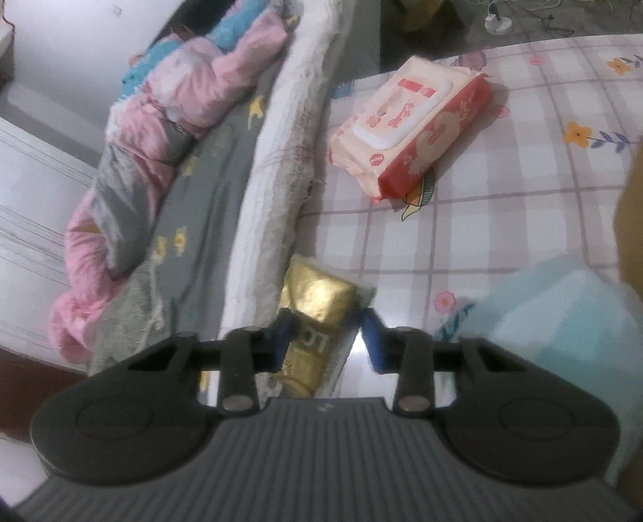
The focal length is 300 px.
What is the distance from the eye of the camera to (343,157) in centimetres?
34.3

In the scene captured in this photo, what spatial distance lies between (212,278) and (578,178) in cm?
45.4

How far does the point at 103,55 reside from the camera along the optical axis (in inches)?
61.93

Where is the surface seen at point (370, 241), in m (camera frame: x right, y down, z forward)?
(0.047, -0.005, 0.323)

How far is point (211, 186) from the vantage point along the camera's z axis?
0.558m

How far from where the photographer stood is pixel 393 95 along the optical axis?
0.307 meters

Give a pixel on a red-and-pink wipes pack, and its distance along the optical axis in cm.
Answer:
(406, 125), 28.0 cm

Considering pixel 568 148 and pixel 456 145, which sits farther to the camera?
pixel 456 145

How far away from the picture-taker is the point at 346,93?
1.450 ft

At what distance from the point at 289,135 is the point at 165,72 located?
2.315ft

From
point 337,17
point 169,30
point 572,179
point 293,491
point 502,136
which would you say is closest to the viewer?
point 293,491

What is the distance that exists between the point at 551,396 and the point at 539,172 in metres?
0.254

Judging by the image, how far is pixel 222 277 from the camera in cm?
38.3

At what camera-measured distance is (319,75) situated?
461 millimetres

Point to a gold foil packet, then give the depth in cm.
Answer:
[318, 297], 11.9 cm

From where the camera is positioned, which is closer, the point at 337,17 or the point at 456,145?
the point at 456,145

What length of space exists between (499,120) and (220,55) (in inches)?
36.08

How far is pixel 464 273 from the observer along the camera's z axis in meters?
0.248

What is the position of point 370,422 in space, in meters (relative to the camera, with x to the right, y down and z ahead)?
(0.008, 0.034, 0.050)
